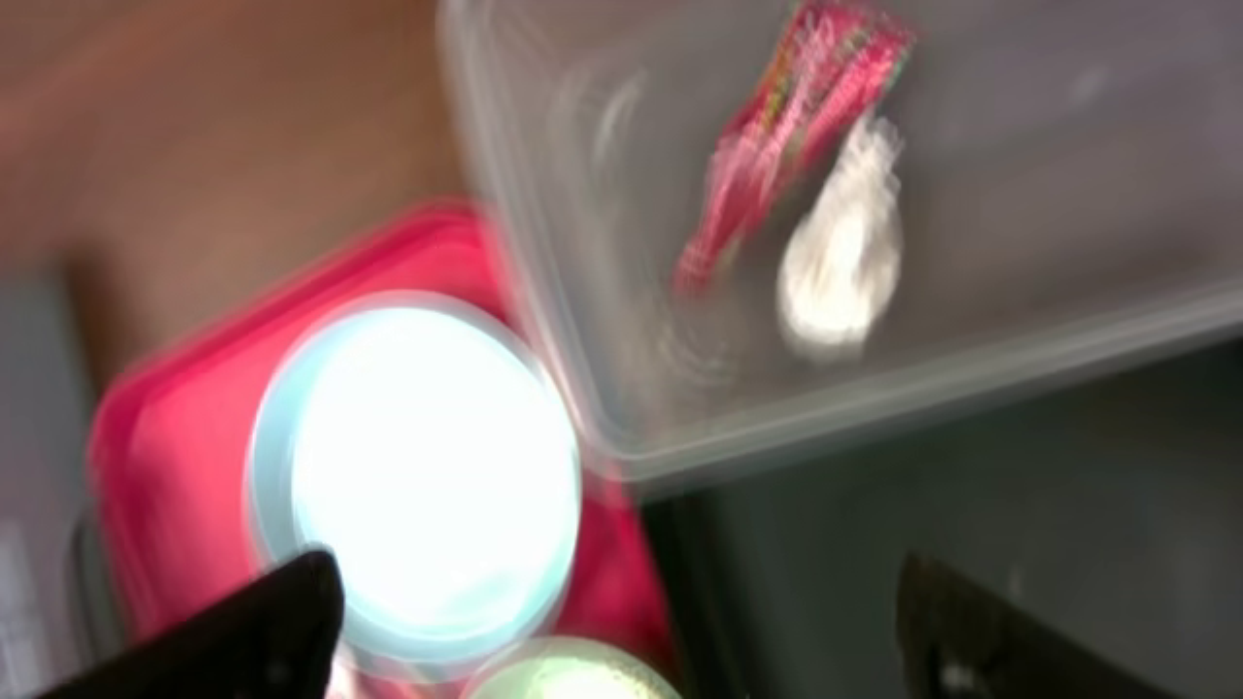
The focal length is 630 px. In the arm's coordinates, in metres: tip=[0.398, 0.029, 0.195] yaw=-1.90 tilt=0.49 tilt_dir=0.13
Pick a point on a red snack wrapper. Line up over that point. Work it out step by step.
Red snack wrapper: at (836, 66)
Going straight down, the gripper lands at: (695, 464)
Error right in the image ≈ 0.049 m
Error up in the image ≈ 0.155 m
Image right, in the arm's axes = (cos(yaw), sin(yaw)) = (cos(-1.90), sin(-1.90)) = (-0.323, -0.946)
Image up, in the arm's axes = (-sin(yaw), cos(yaw)) = (0.946, -0.323)
Move = error right × image right + error up × image up = 0.049 × (-0.323, -0.946) + 0.155 × (0.946, -0.323) = (0.131, -0.096) m
Target = tip + move = (0.398, 0.029) + (0.131, -0.096) = (0.529, -0.067) m
Distance to move = √(0.131² + (-0.096)²) = 0.162 m
Lined up to begin with (within 0.02 m)? 0.162 ≥ 0.02, so no
